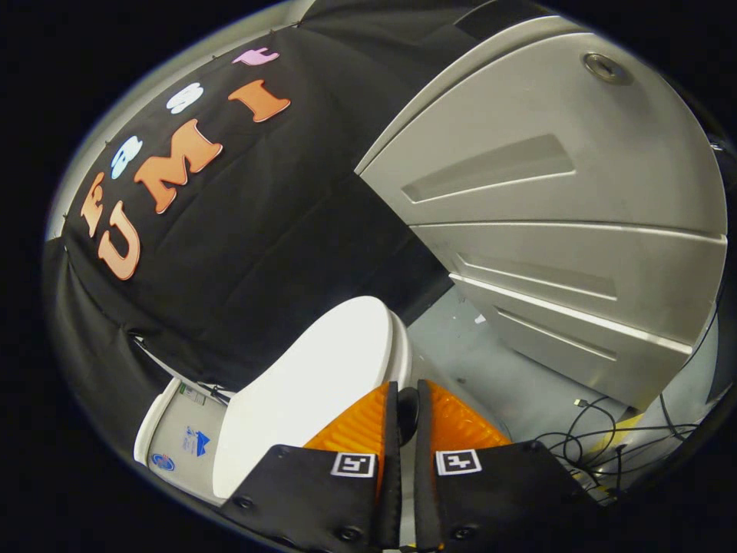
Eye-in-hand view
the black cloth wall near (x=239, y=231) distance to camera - 35.2 inches
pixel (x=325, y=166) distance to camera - 33.6 inches
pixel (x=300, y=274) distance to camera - 41.4 inches
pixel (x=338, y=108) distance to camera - 29.2 inches
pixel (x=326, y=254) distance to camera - 40.8 inches
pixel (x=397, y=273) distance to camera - 46.2 inches
